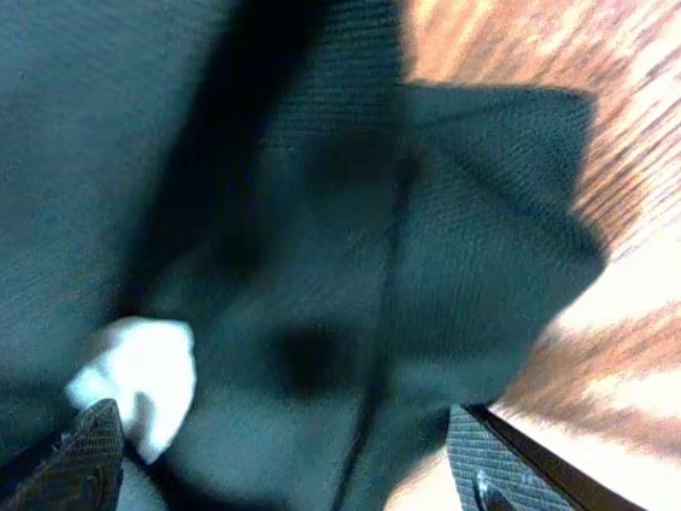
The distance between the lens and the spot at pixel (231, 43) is 7.6 centimeters.
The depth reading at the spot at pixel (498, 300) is 9.1 centimeters.
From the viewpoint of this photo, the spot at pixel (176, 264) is 9.5 centimeters away.
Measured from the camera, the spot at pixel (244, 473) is 11.3 centimeters away.
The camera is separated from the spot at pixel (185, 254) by 9.4 centimeters.
